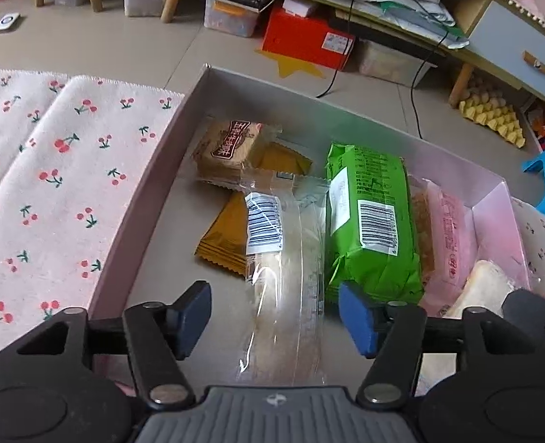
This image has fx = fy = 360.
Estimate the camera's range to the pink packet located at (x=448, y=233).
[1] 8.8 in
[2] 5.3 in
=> [1] 8.8 in
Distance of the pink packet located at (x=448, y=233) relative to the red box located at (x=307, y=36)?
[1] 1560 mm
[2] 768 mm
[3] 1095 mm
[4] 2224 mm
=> [2] 768 mm
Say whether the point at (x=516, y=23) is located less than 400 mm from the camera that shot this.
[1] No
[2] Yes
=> [1] No
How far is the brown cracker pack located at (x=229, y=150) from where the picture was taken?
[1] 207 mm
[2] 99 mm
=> [1] 207 mm
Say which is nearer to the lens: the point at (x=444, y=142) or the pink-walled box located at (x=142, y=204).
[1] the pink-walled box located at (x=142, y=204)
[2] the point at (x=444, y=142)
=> [1] the pink-walled box located at (x=142, y=204)
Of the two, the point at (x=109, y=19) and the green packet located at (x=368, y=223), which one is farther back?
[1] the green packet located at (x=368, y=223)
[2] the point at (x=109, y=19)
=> [2] the point at (x=109, y=19)
